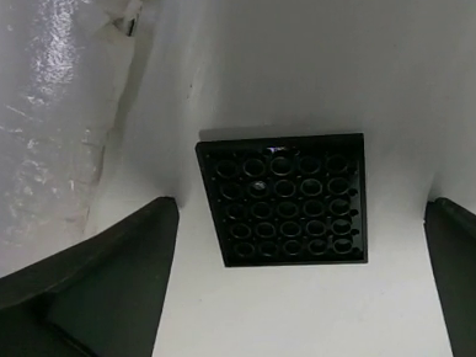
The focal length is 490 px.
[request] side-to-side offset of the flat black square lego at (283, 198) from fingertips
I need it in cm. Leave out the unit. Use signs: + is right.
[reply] -0.5
